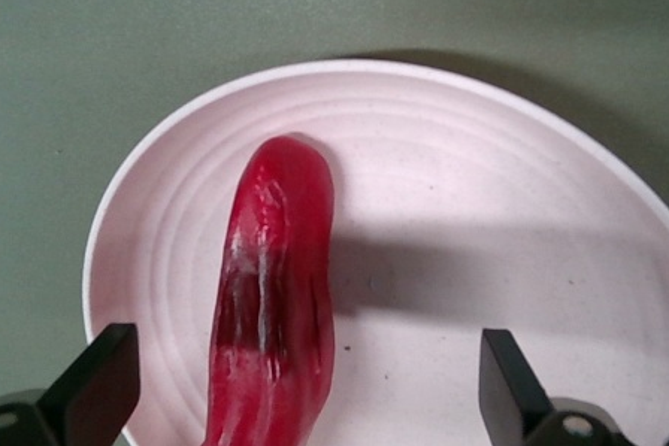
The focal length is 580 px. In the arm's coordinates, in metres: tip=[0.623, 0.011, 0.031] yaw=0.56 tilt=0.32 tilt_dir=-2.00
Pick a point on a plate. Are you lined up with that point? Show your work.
Plate: at (486, 215)
Where the gripper would land: (315, 353)
Offset right in the image ≈ 0.045 m
Offset up in the image ≈ 0.037 m
Image right, in the arm's axes = (cos(yaw), sin(yaw)) = (cos(0.56), sin(0.56)) = (0.847, 0.531)
Image up, in the arm's axes = (-sin(yaw), cos(yaw)) = (-0.531, 0.847)
Move = offset right · image right + offset up · image up = 0.045 · (0.847, 0.531) + 0.037 · (-0.531, 0.847) = (0.018, 0.055) m
New position = tip + move = (0.623, 0.011) + (0.018, 0.055) = (0.641, 0.066) m
Distance to move = √(0.018² + 0.055²) = 0.058 m
Lined up (within 0.02 m)? 0.058 ≥ 0.02, so no
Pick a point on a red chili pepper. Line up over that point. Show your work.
Red chili pepper: at (274, 337)
Where the gripper would land: (315, 353)
Offset right in the image ≈ -0.009 m
Offset up in the image ≈ 0.008 m
Image right, in the arm's axes = (cos(yaw), sin(yaw)) = (cos(0.56), sin(0.56)) = (0.847, 0.531)
Image up, in the arm's axes = (-sin(yaw), cos(yaw)) = (-0.531, 0.847)
Move = offset right · image right + offset up · image up = -0.009 · (0.847, 0.531) + 0.008 · (-0.531, 0.847) = (-0.012, 0.002) m
New position = tip + move = (0.623, 0.011) + (-0.012, 0.002) = (0.611, 0.013) m
Distance to move = √((-0.012)² + 0.002²) = 0.012 m
Lined up before moving (within 0.02 m)? 0.012 < 0.02, so yes
